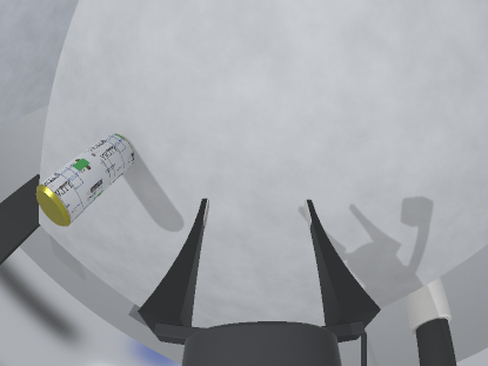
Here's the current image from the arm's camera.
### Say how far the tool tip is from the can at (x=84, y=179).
Roughly 19.1 cm.

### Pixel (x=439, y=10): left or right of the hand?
My answer: right.

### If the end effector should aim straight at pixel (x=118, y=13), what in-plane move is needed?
Adjust 15.1 cm to the left and 12.3 cm up.

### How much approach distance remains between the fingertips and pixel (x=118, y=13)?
15.5 cm or so.

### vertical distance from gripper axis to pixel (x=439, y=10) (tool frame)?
13.7 cm up in the wrist view.

